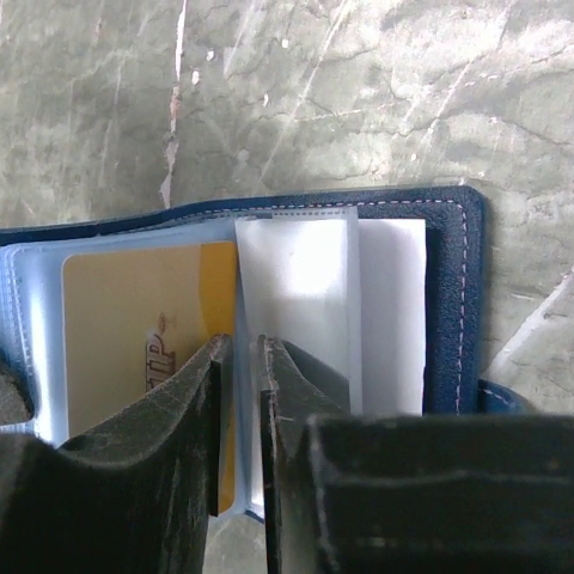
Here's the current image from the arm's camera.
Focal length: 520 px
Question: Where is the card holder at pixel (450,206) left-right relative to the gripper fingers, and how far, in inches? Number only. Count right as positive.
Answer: 1.8

